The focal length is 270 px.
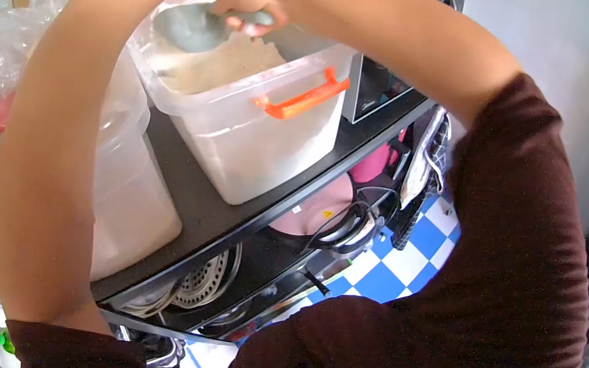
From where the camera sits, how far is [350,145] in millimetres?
464

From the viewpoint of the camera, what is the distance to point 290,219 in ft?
2.206

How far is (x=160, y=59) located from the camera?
0.481m

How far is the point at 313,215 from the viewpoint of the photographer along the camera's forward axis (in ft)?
2.234

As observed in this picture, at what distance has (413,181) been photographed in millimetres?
831

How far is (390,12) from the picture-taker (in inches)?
6.56

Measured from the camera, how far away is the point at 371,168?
0.794 meters

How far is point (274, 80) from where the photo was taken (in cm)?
22.8
